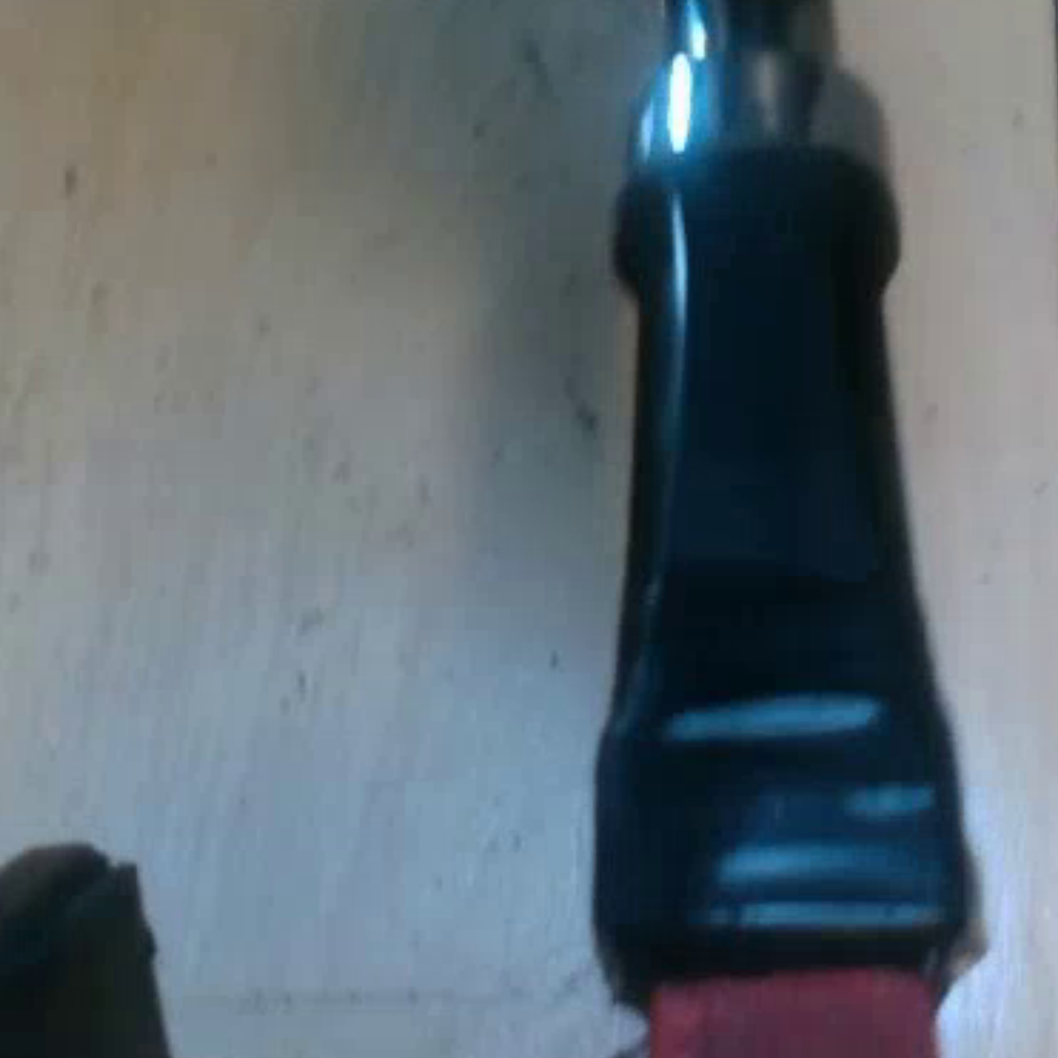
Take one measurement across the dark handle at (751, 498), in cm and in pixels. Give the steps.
True span ≈ 6.5 cm
Edges: (725, 152), (787, 965)
Span in the image = √((787 - 725)² + (965 - 152)²) = 815 px
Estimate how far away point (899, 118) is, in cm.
30.5
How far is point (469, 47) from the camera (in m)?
0.314
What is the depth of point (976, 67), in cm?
30.8
